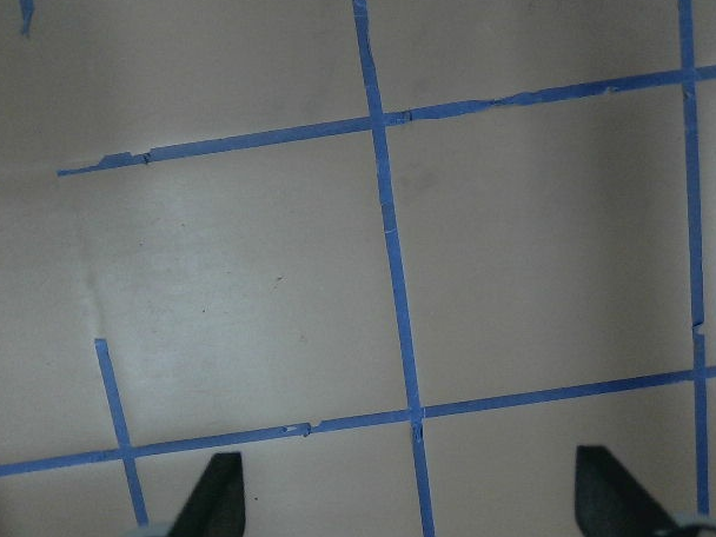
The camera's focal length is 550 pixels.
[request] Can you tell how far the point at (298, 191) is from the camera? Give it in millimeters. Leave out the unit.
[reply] 429
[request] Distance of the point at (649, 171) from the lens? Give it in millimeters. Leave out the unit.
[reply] 423
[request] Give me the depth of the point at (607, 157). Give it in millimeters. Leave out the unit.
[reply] 421
